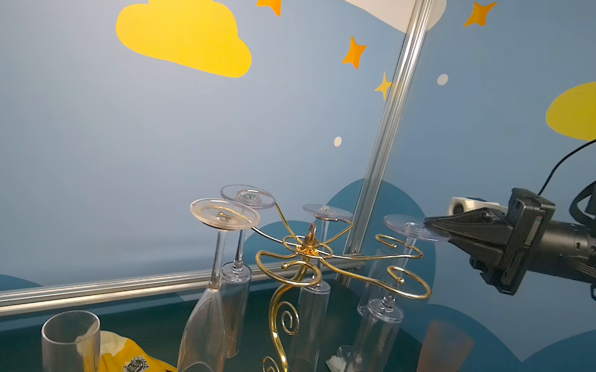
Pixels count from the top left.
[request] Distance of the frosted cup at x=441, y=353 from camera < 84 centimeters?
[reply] yes
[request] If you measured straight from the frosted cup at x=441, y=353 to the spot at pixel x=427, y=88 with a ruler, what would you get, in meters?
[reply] 0.600 meters
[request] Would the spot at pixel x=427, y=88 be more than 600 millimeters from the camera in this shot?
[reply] yes
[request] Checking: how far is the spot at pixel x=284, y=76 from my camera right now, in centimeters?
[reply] 73.0 centimeters
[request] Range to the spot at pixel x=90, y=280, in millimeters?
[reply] 567 millimeters
